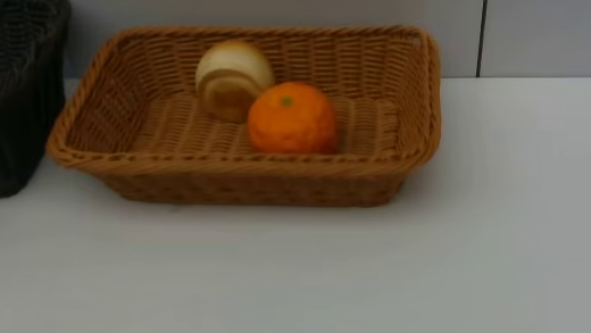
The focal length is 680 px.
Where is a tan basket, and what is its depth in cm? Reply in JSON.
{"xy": [247, 188], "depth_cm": 52.1}
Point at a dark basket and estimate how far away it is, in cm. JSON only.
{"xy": [18, 98], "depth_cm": 52.7}
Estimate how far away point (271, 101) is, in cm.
53.8
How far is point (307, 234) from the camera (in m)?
0.527
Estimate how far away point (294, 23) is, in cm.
63.7
